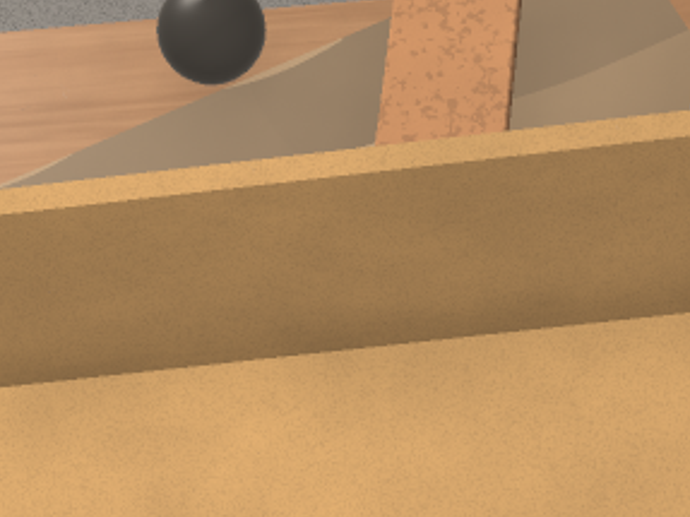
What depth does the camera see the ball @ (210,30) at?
76.9 centimeters
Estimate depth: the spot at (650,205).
67.4 centimeters
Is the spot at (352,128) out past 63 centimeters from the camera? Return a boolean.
True
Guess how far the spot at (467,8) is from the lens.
78.5 centimeters
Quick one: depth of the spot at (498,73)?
77.1 centimeters
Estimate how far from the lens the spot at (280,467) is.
72.5 centimeters
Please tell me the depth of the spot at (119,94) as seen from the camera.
80.4 centimeters
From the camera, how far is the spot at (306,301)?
71.0 centimeters
